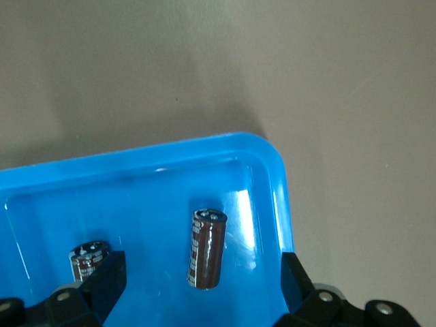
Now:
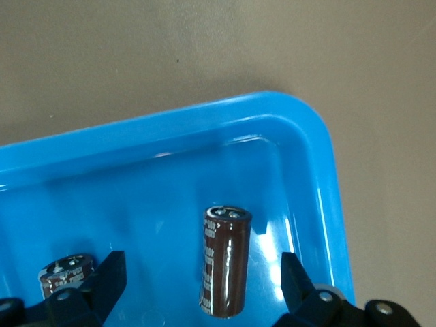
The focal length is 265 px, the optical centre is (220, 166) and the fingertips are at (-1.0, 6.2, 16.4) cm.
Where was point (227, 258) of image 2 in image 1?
[208, 248]
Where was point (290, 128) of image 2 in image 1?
[256, 159]
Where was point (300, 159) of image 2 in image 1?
[263, 179]
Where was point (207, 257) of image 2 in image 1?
[193, 246]
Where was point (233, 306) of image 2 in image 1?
[211, 281]
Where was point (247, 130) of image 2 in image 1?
[226, 155]
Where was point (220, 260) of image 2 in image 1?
[202, 249]
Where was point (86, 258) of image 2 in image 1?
[103, 244]
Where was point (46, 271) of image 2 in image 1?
[74, 253]
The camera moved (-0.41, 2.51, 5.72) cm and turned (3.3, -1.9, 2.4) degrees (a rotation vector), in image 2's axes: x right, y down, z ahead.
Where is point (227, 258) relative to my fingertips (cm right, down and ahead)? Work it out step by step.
Match in image 1: (208, 248)
Lens distortion: small
Corrected for the turn = (208, 248) rotated by (-3.3, 1.9, -2.4) degrees = (220, 265)
Disparity in x = 220 - 227 = -7 px, too small to triangulate
Estimated depth ~ 15.1 cm
Right of the camera = (x - centre x) * depth / focal length = (227 - 220) * 15.1 / 265 = 0.4 cm
Down from the camera = (y - centre y) * depth / focal length = (258 - 166) * 15.1 / 265 = 5.2 cm
From the fingertips = (right, down, depth) - fingertips = (0.4, 5.2, 15.1) - (-1.0, 6.2, 16.4) = (1.4, -1.0, -1.3) cm
Between the fingers? maybe
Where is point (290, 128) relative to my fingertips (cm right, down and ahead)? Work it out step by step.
Match in image 1: (256, 159)
Lens distortion: small
Corrected for the turn = (256, 159) rotated by (-3.3, 1.9, -2.4) degrees = (265, 173)
Disparity in y = 173 - 128 = 45 px
Pixels from centre = 173 - 166 = 7 px
Depth = (focal length * move down - pixels from centre * move ahead) / disparity = (265 * 2.51 - 7 * 5.72) / 45 = (665.15 - 40.04) / 45 = 625.11 / 45 = 13.9 cm
Right of the camera = (x - centre x) * depth / focal length = (290 - 220) * 13.9 / 265 = 3.7 cm
Down from the camera = (y - centre y) * depth / focal length = (128 - 166) * 13.9 / 265 = -2.0 cm
From the fingertips = (right, down, depth) - fingertips = (3.7, -2.0, 13.9) - (-1.0, 6.2, 16.4) = (4.7, -8.2, -2.5) cm
Between the fingers? no
